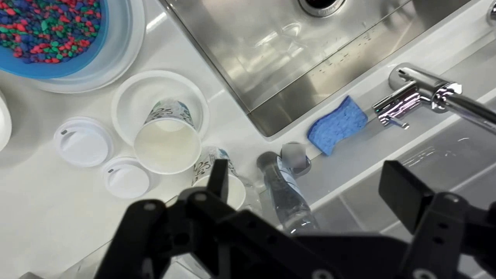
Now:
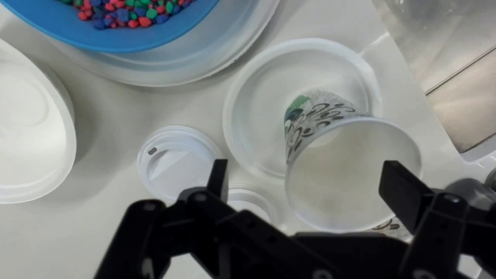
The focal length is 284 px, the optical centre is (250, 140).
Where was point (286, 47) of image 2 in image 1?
[147, 74]
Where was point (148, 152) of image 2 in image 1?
[61, 133]
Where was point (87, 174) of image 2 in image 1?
[17, 147]
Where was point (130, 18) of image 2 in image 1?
[46, 58]
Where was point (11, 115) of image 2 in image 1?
out of view
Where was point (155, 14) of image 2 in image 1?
[62, 56]
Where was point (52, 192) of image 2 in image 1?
out of view
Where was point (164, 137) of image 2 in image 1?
[72, 124]
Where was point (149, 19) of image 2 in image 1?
[58, 59]
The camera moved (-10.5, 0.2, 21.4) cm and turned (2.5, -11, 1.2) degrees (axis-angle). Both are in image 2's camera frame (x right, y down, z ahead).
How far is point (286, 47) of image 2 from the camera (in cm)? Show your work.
Same point in image 1: (147, 74)
Lens distortion: small
With the camera's turn undone = (147, 74) rotated by (-2.5, 11, -1.2) degrees = (205, 91)
Parallax in x = 205 − 286 = -81 px
Pixels from centre = 205 − 250 = -45 px
Depth = (focal length × move right − pixels from centre × move ahead) ÷ parallax = (284 × (-10.5) − (-45) × 21.4) ÷ (-81) = (-2982 − (-963)) ÷ (-81) = -2019 ÷ (-81) = 24.9 cm
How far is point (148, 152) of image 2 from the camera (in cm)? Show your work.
Same point in image 1: (61, 133)
Lens distortion: small
With the camera's turn undone = (61, 133) rotated by (-2.5, 11, -1.2) degrees = (132, 149)
Parallax in x = 132 − 148 = -16 px
Pixels from centre = 132 − 250 = -118 px
Depth = (focal length × move right − pixels from centre × move ahead) ÷ parallax = (284 × (-10.5) − (-118) × 21.4) ÷ (-16) = (-2982 − (-2525.2)) ÷ (-16) = -456.8 ÷ (-16) = 28.6 cm
